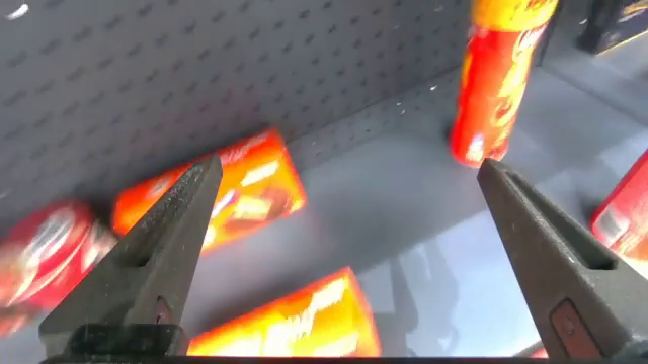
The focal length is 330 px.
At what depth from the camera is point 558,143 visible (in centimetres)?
39.5

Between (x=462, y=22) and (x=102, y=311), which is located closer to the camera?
(x=102, y=311)

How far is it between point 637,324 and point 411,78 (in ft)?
1.310

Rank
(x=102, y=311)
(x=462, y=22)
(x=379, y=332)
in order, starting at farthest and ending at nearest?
(x=462, y=22) → (x=379, y=332) → (x=102, y=311)

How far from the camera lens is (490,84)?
31.6 cm

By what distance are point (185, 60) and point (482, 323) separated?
1.191 ft

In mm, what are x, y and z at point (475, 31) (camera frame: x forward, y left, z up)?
(297, -139, 140)

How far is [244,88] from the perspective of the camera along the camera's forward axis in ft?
1.144

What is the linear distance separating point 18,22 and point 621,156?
23.01 inches

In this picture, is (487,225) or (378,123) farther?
(378,123)

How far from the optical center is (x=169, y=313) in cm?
7.9

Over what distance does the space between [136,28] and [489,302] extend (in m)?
0.393

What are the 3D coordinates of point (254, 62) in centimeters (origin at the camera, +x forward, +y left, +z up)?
(33.4, 6.8, 12.6)

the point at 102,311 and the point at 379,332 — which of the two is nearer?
the point at 102,311

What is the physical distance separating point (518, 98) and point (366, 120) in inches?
7.06

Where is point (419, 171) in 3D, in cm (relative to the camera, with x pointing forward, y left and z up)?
(41.2, -12.1, 1.9)

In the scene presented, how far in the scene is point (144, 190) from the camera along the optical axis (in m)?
0.346

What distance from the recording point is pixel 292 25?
1.060 ft

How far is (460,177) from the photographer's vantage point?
0.393 metres

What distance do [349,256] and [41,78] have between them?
0.324 meters

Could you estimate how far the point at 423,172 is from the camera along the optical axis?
410 mm

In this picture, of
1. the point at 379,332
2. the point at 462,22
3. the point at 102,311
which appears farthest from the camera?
the point at 462,22

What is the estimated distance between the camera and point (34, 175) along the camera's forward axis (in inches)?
12.74
